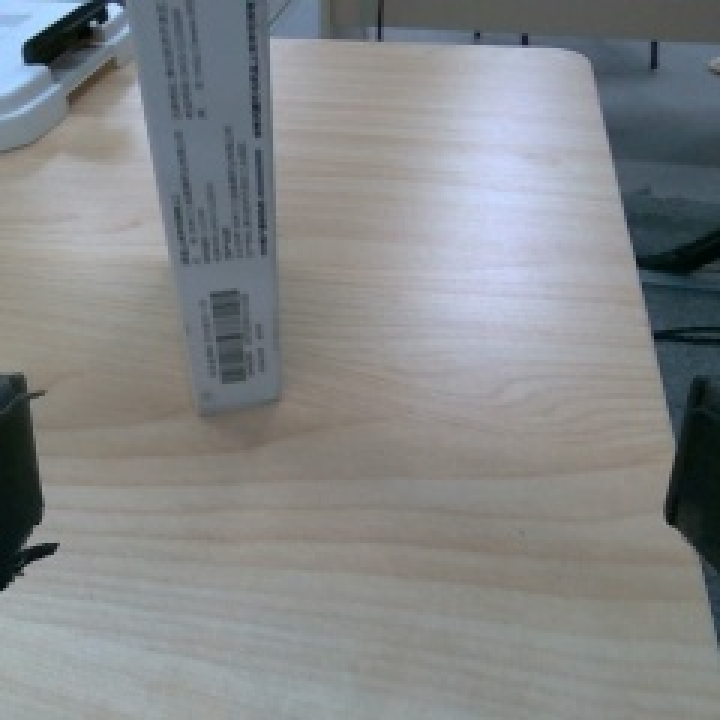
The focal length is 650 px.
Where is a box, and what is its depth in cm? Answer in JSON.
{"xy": [199, 37], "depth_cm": 13.7}
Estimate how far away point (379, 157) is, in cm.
33.6
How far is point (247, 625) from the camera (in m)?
0.16
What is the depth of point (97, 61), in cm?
41.6
